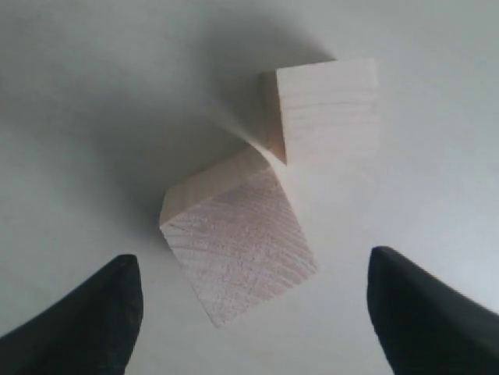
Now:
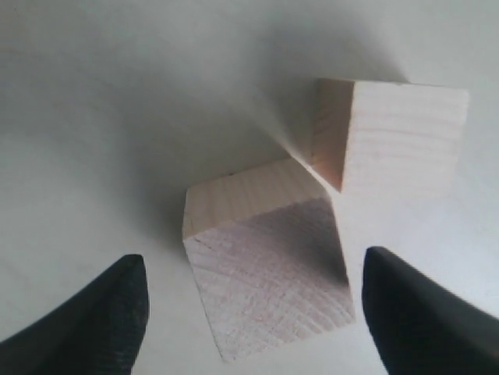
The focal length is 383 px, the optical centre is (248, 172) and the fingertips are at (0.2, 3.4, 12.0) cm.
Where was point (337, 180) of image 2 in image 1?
[284, 155]
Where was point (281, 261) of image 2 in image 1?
[244, 230]
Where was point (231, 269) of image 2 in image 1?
[205, 244]
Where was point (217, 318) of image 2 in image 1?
[201, 289]
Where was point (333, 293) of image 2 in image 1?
[294, 250]
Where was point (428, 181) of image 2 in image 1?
[359, 141]
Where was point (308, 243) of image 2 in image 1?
[263, 211]
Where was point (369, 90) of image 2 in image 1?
[289, 74]
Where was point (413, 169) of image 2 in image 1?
[343, 134]
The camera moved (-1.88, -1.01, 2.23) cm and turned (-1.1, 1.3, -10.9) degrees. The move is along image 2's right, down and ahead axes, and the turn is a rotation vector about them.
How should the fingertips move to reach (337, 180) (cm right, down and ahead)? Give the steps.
Match in image 1: (284, 155)
Lens distortion: small
Corrected for the turn = (284, 155) rotated by (1.1, -1.3, 10.9) degrees = (279, 154)
Shift in x = 279 - 337 = -58 px
Pixels from centre = 279 - 248 = 31 px
Depth = (focal length × move right - pixels from centre × move ahead) / shift = (383 × (-1.88) - 31 × 2.23) / (-58) = (-720.04 - 69.13) / (-58) = -789.17 / (-58) = 13.6 cm
Right of the camera = (x - centre x) × depth / focal length = (337 - 248) × 13.6 / 383 = 3.2 cm
Down from the camera = (y - centre y) × depth / focal length = (180 - 172) × 13.6 / 383 = 0.3 cm
Offset = (right, down, depth) - fingertips = (3.2, 0.3, 13.6) - (0.2, 3.4, 12.0) = (3.0, -3.1, 1.6) cm
Is that point where the fingertips would close? no
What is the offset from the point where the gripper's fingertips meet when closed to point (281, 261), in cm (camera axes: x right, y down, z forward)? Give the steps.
Match in image 1: (244, 230)
Lens distortion: small
Corrected for the turn = (244, 230) rotated by (1.1, -1.3, 10.9) degrees = (225, 220)
Shift in x = 225 - 281 = -56 px
Pixels from centre = 225 - 248 = -23 px
Depth = (focal length × move right - pixels from centre × move ahead) / shift = (383 × (-1.88) - (-23) × 2.23) / (-56) = (-720.04 - (-51.29)) / (-56) = -668.75 / (-56) = 11.9 cm
Right of the camera = (x - centre x) × depth / focal length = (281 - 248) × 11.9 / 383 = 1.0 cm
Down from the camera = (y - centre y) × depth / focal length = (261 - 172) × 11.9 / 383 = 2.8 cm
Offset = (right, down, depth) - fingertips = (1.0, 2.8, 11.9) - (0.2, 3.4, 12.0) = (0.8, -0.6, -0.1) cm
Is that point where the fingertips would close? yes
